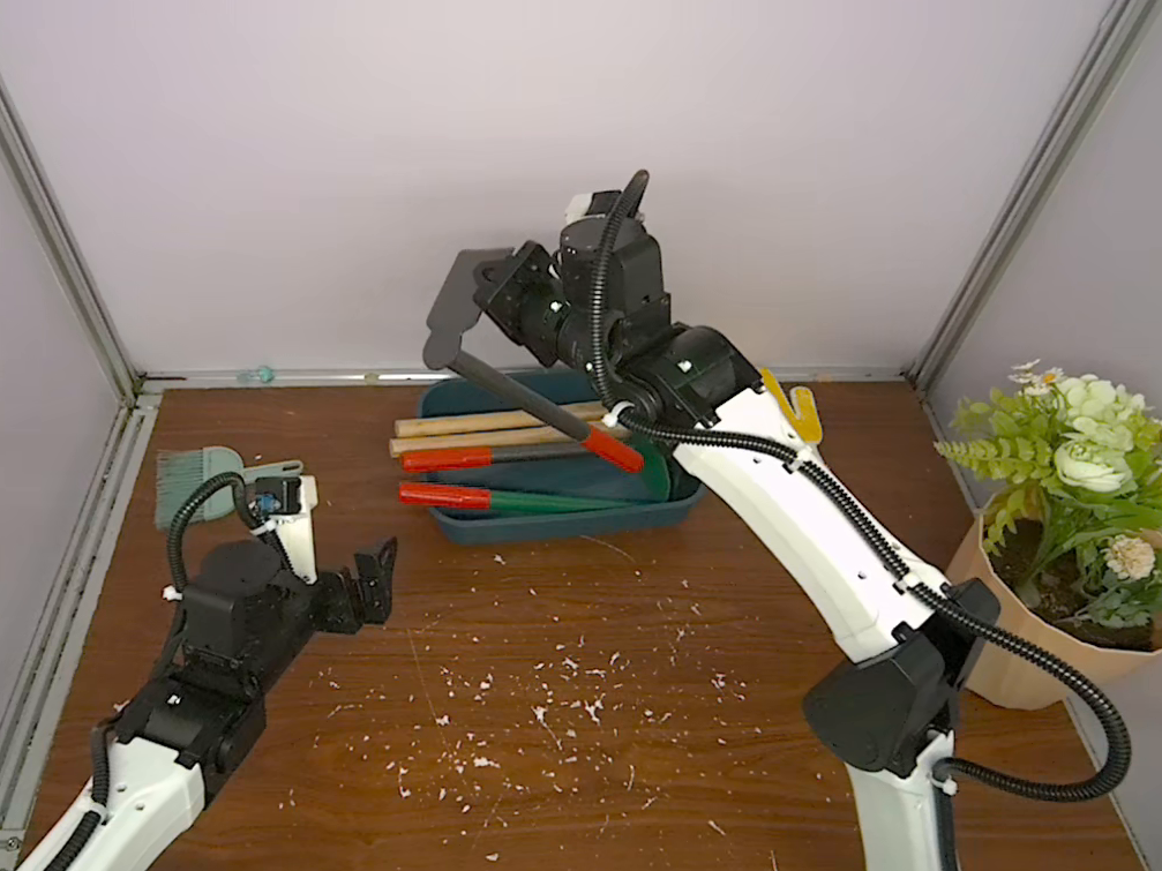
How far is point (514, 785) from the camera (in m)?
0.861
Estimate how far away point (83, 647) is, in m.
0.977
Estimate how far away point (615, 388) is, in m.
0.564
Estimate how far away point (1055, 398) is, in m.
0.769
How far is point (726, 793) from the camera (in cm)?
85.5
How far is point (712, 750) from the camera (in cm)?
88.5
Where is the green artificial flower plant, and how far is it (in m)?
(1087, 493), 0.733 m
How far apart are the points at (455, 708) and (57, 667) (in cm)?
47.4
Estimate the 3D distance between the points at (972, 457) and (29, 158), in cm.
105.3
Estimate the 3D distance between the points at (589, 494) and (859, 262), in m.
0.472
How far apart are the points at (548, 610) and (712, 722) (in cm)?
21.7
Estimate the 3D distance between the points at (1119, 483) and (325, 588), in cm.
69.1
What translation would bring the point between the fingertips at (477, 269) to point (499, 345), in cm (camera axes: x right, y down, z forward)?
1.9, 7.4, -3.7
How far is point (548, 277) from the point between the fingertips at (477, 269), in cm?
10.7
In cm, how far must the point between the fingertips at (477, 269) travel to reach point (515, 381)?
12.4
